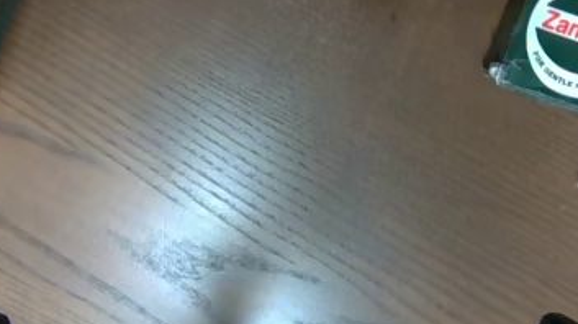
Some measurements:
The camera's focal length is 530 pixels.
The range from the camera to the point at (102,141) is 12 inches.
The range from the camera to the point at (2,82) is 11 inches.
The range from the camera to the point at (508,297) is 12 inches.
The range from the camera to the point at (390,113) is 11 inches.
The range from the camera to the point at (169,262) is 12 inches.
The range from the camera to the point at (162,283) is 12 inches.
The point at (141,228) is at a depth of 12 inches.
